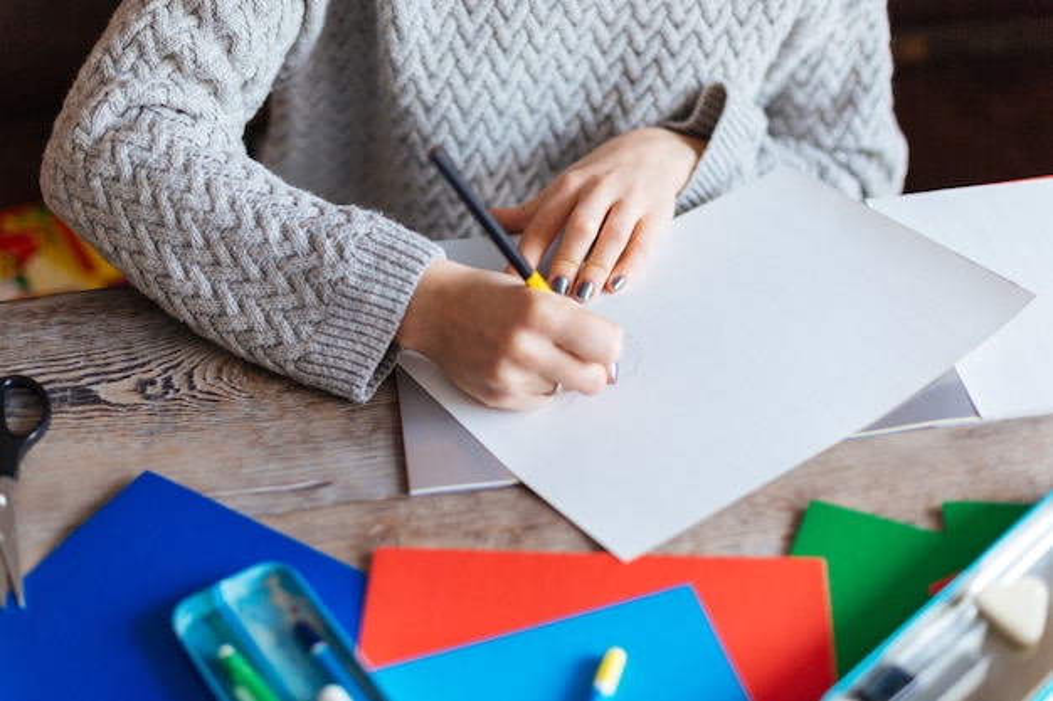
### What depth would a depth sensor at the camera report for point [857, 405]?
roughly 1.11 m

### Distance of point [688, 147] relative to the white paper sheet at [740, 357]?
roughly 0.27 m

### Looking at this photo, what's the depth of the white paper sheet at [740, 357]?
roughly 1.15 m

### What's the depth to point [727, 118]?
roughly 1.34 m

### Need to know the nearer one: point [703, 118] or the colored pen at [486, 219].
the colored pen at [486, 219]

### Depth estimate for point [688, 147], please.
roughly 1.36 m

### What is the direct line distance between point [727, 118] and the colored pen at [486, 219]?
roughly 0.26 m

